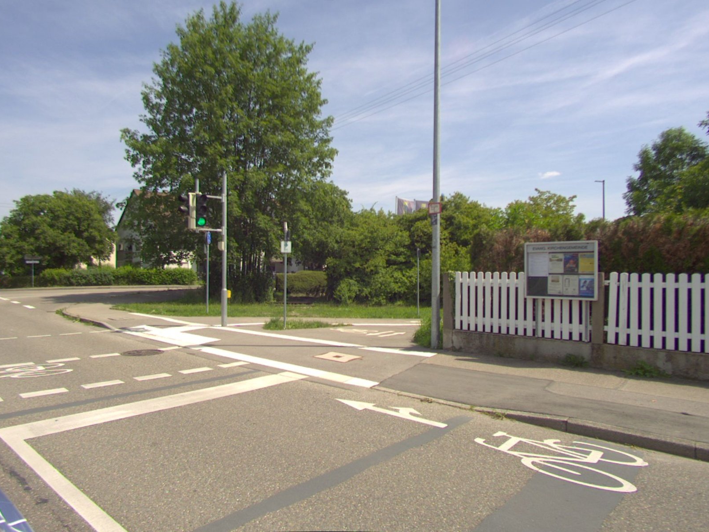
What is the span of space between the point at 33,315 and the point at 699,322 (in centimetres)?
1935

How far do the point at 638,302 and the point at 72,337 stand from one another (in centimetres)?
1159

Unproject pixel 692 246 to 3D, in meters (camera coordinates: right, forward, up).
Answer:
(4.55, 6.21, 0.25)

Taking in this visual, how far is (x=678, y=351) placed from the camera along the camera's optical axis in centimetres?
608

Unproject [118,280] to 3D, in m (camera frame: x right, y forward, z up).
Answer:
(-22.98, 41.98, -1.41)

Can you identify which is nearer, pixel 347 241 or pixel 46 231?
pixel 347 241

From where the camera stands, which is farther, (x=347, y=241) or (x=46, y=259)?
(x=46, y=259)

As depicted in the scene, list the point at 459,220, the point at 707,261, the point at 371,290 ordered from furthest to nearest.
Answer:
the point at 459,220, the point at 371,290, the point at 707,261

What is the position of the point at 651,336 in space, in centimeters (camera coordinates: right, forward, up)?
(405, 627, -94)

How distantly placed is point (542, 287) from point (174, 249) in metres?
19.9

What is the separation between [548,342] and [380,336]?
447 centimetres

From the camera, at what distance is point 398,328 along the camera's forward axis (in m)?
13.3

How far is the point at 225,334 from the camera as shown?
10.6 metres

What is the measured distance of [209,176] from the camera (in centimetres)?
1998

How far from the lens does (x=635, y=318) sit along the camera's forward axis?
6.40 metres

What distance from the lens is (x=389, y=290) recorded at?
879 inches

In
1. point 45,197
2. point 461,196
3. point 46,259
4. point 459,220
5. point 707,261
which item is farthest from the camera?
point 45,197

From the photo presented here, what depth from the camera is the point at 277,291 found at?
29.0 metres

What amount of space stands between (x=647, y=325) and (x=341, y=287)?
16.6 meters

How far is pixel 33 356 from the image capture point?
326 inches

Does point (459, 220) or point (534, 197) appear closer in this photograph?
point (459, 220)

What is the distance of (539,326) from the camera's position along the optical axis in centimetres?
715

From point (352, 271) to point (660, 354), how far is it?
685 inches
